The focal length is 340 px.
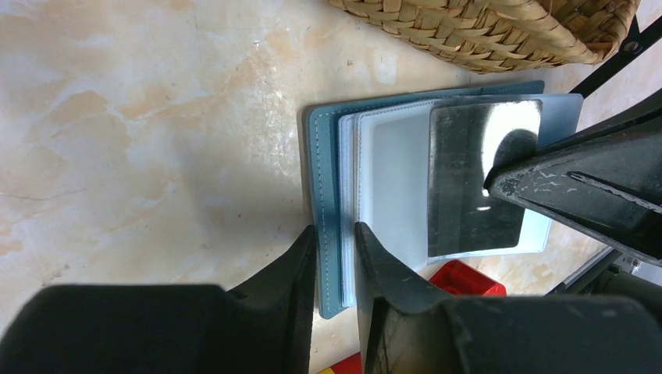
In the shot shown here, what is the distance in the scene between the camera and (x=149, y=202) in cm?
11.2

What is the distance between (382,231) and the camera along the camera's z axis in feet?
0.537

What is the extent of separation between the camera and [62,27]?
0.288 feet

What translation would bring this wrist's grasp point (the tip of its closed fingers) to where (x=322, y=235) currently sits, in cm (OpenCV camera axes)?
(-0.6, 0.2, 0.1)

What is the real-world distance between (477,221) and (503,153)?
4.1cm

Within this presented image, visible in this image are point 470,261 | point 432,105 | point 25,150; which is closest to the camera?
point 25,150

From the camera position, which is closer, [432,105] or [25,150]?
[25,150]

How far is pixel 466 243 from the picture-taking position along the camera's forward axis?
0.194 meters

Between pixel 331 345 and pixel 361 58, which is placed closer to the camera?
pixel 361 58

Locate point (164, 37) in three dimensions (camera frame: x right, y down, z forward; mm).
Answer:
(-52, -45, 101)

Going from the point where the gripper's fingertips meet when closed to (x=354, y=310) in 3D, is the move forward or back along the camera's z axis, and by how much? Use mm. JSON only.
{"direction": "forward", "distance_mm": 38}

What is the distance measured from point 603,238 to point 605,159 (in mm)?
38

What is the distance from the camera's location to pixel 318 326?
0.174 m

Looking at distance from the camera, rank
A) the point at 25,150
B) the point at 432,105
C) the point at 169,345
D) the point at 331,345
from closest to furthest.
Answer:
1. the point at 169,345
2. the point at 25,150
3. the point at 432,105
4. the point at 331,345

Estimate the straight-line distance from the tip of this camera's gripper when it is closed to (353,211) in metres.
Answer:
0.011

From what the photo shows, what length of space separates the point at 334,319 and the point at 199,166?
11.0 centimetres

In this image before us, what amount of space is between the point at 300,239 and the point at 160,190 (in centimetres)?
5.0

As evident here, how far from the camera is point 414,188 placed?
16.6 cm

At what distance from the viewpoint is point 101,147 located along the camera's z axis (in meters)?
0.100

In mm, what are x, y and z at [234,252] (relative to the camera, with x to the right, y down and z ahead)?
(-41, 26, 135)

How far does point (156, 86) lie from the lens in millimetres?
103

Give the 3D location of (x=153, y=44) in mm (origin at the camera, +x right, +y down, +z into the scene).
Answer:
(-55, -43, 100)

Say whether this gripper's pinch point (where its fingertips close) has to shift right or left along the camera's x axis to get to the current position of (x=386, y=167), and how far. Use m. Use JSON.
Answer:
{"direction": "right", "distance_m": 0.023}

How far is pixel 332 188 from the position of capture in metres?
0.145

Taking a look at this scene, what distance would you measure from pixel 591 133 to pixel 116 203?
201mm

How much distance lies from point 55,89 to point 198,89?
0.037m
